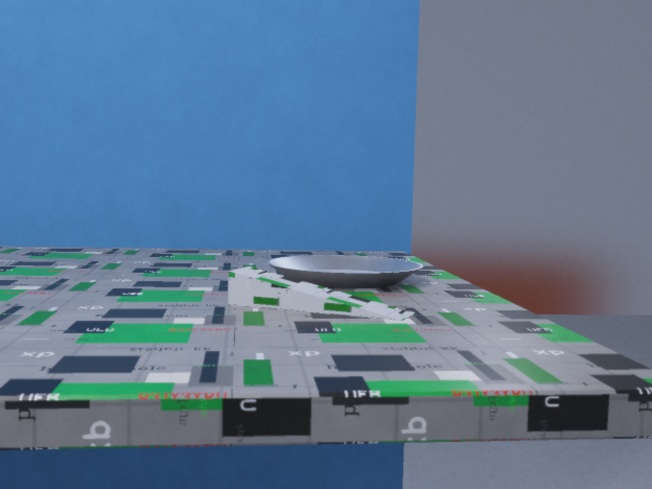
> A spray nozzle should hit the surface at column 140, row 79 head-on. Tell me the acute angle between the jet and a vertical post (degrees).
90°
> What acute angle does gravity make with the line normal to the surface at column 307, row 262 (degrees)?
35°
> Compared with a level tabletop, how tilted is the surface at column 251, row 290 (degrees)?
90°
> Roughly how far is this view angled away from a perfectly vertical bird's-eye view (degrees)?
85°
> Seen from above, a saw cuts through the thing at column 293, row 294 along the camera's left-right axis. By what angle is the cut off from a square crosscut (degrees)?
69°
